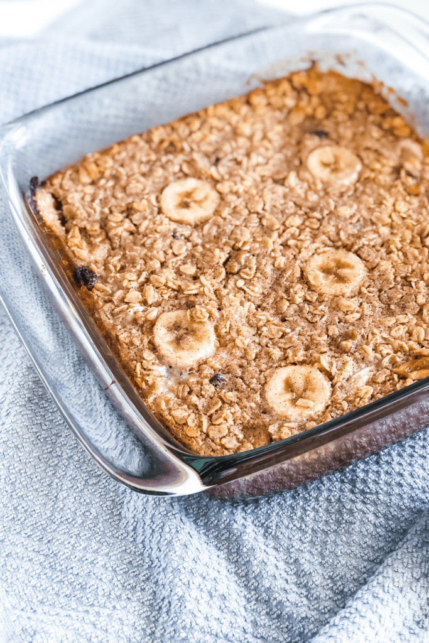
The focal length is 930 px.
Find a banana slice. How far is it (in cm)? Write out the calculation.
Location: (297, 392)
Edges: (265, 393), (330, 391)
Size in pixels = √((330 − 265)² + (393 − 391)²) = 65 px
Physical size ≈ 2.9 cm
Depth = focal length × physical size ÷ size in pixels = 930 × 2.9 ÷ 65 = 41.5 cm
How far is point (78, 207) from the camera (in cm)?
47.9
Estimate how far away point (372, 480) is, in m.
0.437
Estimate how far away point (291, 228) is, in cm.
46.7
